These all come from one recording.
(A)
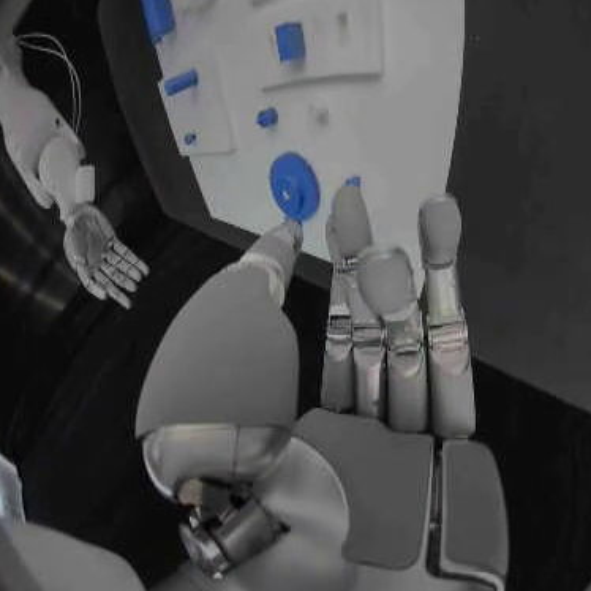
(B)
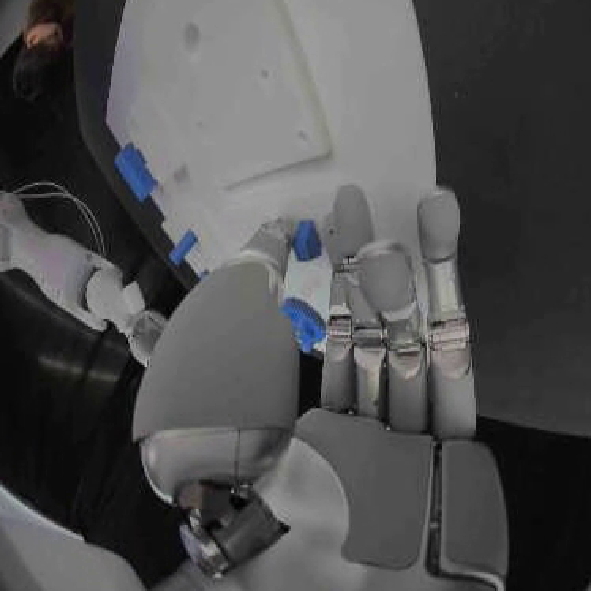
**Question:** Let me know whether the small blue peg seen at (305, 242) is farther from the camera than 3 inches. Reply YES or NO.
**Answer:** YES.

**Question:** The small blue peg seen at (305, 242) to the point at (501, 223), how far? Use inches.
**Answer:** 4.4 inches.

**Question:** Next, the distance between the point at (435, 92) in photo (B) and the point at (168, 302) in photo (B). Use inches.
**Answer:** 53.4 inches.

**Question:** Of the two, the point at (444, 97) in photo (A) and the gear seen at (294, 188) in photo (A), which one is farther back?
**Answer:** The gear seen at (294, 188) in photo (A).

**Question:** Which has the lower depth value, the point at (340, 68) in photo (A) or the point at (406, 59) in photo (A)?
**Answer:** The point at (406, 59) in photo (A).

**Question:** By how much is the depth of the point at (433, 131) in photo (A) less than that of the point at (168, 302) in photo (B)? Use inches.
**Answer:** 40.8 inches.

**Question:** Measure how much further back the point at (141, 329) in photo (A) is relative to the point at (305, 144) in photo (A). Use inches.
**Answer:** 25.6 inches.

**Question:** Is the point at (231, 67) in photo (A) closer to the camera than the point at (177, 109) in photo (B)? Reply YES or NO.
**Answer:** NO.

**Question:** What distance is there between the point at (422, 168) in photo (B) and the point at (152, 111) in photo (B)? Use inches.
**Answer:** 8.7 inches.

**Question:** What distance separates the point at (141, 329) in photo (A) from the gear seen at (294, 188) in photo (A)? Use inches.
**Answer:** 38.1 inches.

